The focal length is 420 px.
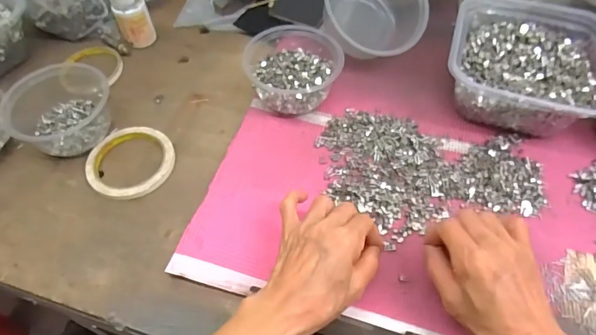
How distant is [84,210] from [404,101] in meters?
0.397

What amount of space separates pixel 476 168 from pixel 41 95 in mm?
540

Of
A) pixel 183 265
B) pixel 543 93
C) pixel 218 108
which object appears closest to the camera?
pixel 183 265

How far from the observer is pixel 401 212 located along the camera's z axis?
1.413 feet

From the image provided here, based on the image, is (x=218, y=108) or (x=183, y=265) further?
(x=218, y=108)

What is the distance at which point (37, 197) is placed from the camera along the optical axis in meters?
0.462

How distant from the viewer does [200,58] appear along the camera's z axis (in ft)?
1.924

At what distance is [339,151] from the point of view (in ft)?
1.564

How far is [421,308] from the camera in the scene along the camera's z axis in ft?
1.237

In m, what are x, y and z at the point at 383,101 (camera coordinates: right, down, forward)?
(0.109, -0.085, 0.528)

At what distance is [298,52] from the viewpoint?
522 millimetres

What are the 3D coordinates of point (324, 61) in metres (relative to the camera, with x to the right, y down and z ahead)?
(0.033, -0.132, 0.515)

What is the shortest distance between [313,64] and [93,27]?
1.115 ft

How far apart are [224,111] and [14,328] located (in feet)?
3.090

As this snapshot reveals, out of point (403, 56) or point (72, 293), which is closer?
point (72, 293)

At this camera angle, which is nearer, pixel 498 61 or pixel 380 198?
pixel 380 198

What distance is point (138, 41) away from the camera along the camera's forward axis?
1.944 feet

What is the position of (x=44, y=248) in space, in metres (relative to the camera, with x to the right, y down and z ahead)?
(-0.259, 0.083, 0.424)

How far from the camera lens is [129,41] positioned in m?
0.595

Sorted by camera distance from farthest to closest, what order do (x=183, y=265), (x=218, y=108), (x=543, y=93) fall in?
(x=218, y=108), (x=543, y=93), (x=183, y=265)

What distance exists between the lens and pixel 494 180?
0.444 metres

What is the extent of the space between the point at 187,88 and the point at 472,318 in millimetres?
430

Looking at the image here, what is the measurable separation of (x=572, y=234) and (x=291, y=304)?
0.984ft
